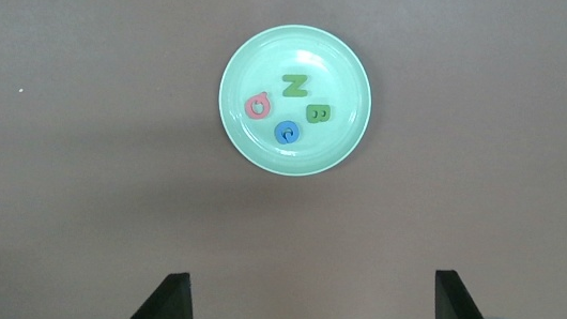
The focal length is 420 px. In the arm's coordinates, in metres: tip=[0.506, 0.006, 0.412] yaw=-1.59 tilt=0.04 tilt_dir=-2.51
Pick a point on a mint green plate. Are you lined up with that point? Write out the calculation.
Mint green plate: pixel (293, 91)
Spot straight below the gripper: (322, 127)
Offset right in the image: about -0.038 m
Offset up in the image: about 0.050 m
Image right, in the arm's axes = (cos(yaw), sin(yaw)) = (cos(-1.59), sin(-1.59)) = (-0.019, -1.000)
Image up, in the arm's axes = (-sin(yaw), cos(yaw)) = (1.000, -0.019)
Move = offset right * image right + offset up * image up = -0.038 * (-0.019, -1.000) + 0.050 * (1.000, -0.019) = (0.051, 0.037) m
Goal = tip + move = (0.506, 0.006) + (0.051, 0.037) = (0.557, 0.043) m
Distance to move = sqrt(0.051^2 + 0.037^2) = 0.063 m
Lined up (within 0.02 m)? 0.063 >= 0.02, so no
